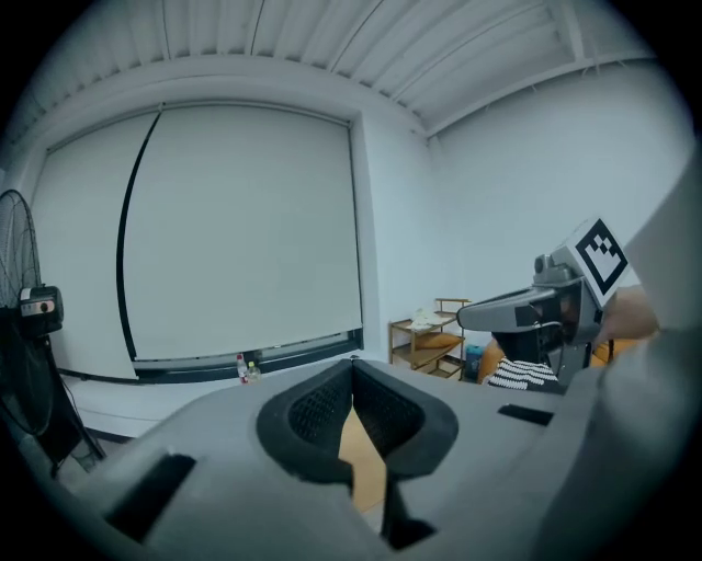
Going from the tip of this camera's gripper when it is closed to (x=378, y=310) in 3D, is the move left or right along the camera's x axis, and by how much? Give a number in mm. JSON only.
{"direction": "right", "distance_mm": 191}

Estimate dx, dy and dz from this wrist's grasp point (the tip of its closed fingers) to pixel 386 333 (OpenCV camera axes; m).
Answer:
(0.260, 0.365, 1.140)

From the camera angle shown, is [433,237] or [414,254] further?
[433,237]

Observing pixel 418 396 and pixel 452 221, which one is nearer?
pixel 418 396

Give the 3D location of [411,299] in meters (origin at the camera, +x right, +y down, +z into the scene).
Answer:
(0.515, 0.168, 1.386)

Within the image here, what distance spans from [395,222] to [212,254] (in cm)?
133.9

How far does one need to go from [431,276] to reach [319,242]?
3.581ft

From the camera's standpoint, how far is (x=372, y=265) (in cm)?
124.8

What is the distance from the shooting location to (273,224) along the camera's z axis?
1036mm

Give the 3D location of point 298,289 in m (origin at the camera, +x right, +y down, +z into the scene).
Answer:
(-0.376, 0.066, 1.131)

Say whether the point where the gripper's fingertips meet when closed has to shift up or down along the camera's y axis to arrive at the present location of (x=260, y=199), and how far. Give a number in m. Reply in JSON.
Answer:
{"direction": "up", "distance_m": 0.605}

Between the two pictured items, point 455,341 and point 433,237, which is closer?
point 455,341

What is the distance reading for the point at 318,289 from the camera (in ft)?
3.954

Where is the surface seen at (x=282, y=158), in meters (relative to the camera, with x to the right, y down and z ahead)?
(-0.530, -0.928, 1.035)

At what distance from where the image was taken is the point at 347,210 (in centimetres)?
131.9

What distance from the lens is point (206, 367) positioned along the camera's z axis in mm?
947

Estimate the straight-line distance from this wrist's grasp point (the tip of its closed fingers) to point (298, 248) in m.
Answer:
1.126

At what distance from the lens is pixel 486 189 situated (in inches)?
49.41

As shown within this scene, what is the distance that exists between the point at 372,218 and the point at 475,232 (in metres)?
1.127

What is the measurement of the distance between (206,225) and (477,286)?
7.653 feet

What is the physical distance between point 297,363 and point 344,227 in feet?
3.837

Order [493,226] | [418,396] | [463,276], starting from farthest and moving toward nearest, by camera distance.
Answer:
[463,276]
[493,226]
[418,396]

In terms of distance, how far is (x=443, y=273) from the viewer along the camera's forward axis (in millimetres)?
1636

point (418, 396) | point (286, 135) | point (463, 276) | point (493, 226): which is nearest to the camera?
point (418, 396)

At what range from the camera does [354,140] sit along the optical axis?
1267 millimetres

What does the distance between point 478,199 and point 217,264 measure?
228.7 centimetres

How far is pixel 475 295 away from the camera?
4.885 feet
